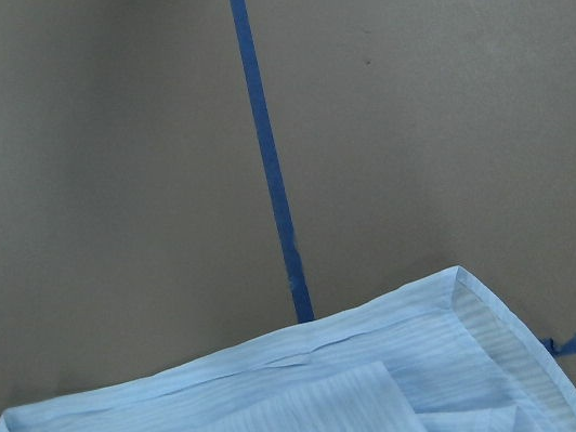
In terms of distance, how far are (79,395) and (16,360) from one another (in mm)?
55

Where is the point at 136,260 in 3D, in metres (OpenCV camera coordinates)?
(-0.097, 0.028, 0.321)

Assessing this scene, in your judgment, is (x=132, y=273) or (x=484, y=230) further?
(x=132, y=273)

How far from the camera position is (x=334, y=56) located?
12.48 inches

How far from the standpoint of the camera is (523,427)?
0.252 meters

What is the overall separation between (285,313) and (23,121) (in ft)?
0.781

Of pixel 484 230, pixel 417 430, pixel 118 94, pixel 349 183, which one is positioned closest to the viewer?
pixel 417 430

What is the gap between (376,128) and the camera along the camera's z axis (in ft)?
0.993

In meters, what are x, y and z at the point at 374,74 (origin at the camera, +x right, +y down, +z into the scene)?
(0.053, -0.088, 0.309)

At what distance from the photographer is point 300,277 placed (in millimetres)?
297

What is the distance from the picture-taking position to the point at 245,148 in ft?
1.047

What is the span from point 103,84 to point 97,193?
7.9cm

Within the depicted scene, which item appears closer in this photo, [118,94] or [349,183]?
[349,183]

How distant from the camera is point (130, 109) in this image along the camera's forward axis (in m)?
0.343

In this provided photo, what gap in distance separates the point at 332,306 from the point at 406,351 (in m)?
0.047

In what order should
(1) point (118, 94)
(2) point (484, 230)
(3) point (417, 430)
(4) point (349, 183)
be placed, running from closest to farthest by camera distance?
(3) point (417, 430) < (2) point (484, 230) < (4) point (349, 183) < (1) point (118, 94)

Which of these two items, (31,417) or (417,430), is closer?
(417,430)

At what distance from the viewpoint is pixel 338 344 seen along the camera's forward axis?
11.01 inches

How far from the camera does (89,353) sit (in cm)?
31.6

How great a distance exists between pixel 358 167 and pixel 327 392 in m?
0.129

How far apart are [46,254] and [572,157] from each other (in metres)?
0.330

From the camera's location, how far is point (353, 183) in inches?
11.81

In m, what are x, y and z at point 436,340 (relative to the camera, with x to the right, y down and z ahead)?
(0.079, 0.066, 0.268)
